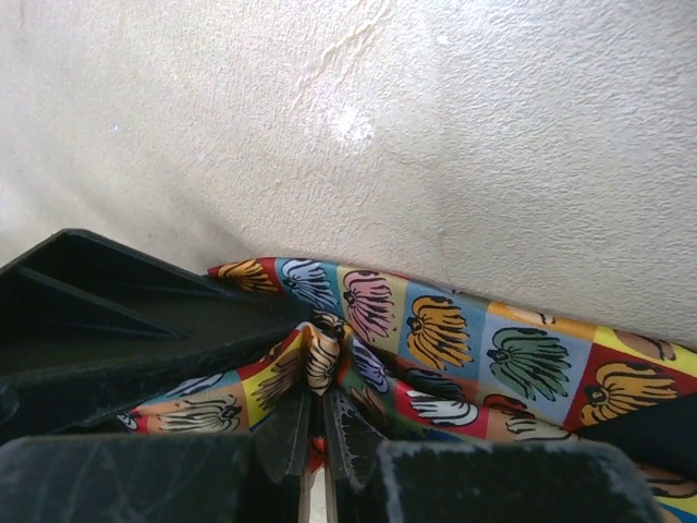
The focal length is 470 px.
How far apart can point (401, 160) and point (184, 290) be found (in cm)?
7.6

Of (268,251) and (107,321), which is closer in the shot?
(107,321)

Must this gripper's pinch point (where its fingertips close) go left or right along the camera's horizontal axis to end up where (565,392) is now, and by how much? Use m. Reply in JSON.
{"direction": "right", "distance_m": 0.055}

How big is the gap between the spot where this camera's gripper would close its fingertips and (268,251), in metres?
0.045

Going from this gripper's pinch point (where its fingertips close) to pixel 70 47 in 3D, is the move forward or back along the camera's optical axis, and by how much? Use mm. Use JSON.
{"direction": "forward", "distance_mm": 35}

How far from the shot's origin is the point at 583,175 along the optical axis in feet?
0.294

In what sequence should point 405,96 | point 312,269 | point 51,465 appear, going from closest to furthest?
point 51,465, point 405,96, point 312,269

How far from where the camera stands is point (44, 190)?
0.801ft

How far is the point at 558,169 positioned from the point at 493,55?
2.5 centimetres

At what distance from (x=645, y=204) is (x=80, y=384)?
0.386 ft

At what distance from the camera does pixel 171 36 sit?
14.3cm

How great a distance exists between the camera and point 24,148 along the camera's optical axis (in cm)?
24.1

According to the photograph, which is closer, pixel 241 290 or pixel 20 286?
pixel 20 286

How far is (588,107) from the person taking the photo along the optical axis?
0.085 meters

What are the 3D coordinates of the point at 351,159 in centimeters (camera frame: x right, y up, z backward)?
(0.0, 2.6, -12.0)

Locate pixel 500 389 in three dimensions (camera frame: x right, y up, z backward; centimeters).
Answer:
(3.4, -2.9, -10.8)

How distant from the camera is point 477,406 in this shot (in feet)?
0.368

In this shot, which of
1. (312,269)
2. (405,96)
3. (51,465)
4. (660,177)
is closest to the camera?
(51,465)

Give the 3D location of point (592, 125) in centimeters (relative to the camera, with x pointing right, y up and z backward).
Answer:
(4.3, 2.4, -8.6)

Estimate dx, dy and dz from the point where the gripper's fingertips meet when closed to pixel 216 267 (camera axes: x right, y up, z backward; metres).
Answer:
(-0.036, 0.036, -0.016)

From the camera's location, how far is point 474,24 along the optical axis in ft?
0.299

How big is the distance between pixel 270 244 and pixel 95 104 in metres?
0.102

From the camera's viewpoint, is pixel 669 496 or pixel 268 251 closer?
pixel 669 496

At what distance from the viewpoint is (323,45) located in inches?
4.43

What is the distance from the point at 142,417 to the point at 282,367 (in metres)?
0.037

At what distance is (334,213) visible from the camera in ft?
0.423

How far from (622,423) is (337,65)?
0.098m
